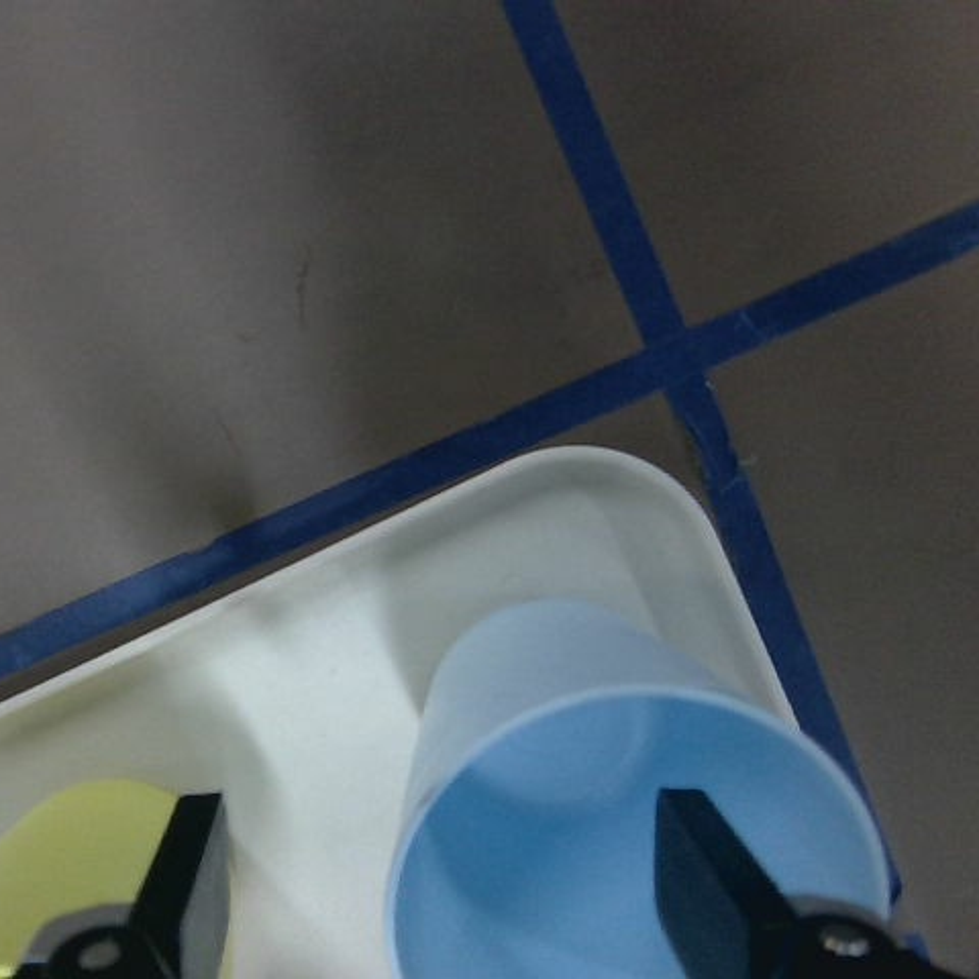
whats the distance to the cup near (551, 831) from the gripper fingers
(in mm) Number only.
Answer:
73
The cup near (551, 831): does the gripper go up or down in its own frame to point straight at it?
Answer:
down
